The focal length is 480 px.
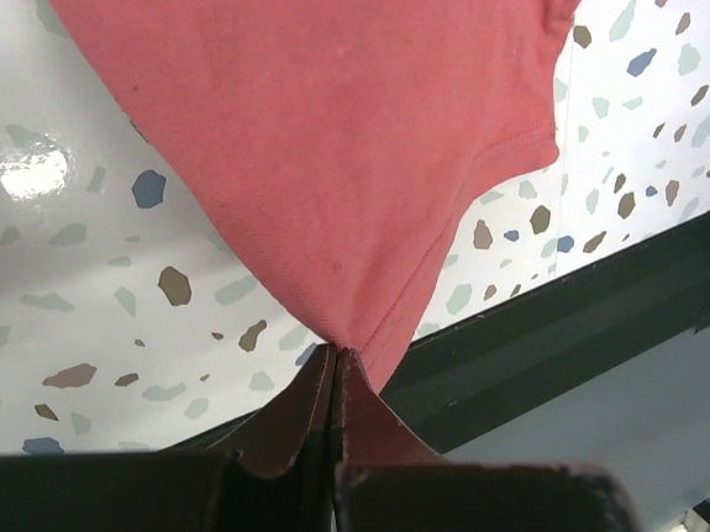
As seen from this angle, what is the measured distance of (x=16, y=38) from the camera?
0.503 ft

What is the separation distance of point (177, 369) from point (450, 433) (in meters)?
0.199

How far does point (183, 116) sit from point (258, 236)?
54 mm

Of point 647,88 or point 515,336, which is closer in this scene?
point 647,88

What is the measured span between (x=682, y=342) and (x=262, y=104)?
16.40 inches

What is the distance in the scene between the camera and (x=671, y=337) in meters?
0.400

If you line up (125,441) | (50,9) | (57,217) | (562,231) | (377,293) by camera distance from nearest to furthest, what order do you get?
(50,9)
(57,217)
(377,293)
(125,441)
(562,231)

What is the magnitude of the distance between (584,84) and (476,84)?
74 millimetres

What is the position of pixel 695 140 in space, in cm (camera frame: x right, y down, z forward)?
(21.8, -8.1, 30.2)

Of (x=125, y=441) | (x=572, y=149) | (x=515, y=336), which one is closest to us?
(x=125, y=441)

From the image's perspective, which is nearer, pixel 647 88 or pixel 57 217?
pixel 57 217

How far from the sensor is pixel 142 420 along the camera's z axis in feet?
0.784

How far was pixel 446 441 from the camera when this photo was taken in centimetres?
34.0

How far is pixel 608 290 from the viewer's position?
33.7 centimetres

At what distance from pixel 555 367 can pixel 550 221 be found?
0.126 metres

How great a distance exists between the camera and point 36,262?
18.6cm

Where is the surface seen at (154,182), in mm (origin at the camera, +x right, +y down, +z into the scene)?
(-78, -33, 189)

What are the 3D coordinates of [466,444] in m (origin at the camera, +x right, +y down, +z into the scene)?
(0.083, 0.133, 0.353)

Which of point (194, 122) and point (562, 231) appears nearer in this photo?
point (194, 122)

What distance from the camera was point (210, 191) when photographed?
0.632ft

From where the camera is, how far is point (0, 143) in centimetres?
16.4

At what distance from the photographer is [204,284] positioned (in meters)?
0.218

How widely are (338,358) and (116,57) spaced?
12.6cm
